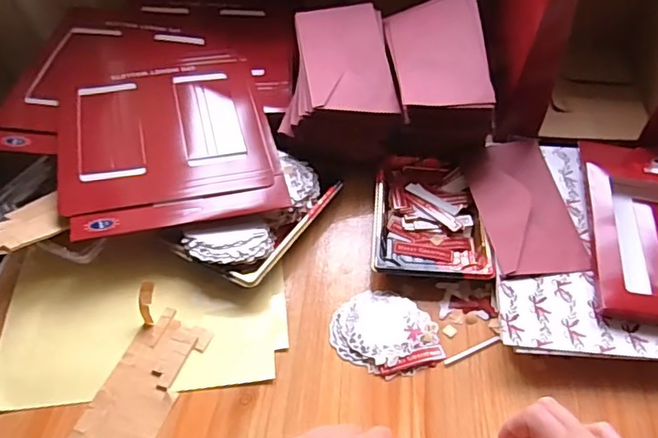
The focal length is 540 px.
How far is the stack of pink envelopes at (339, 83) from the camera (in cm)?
59.2
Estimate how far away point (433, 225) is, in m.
0.523
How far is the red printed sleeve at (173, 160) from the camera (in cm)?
55.1
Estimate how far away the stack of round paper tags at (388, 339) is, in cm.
46.3
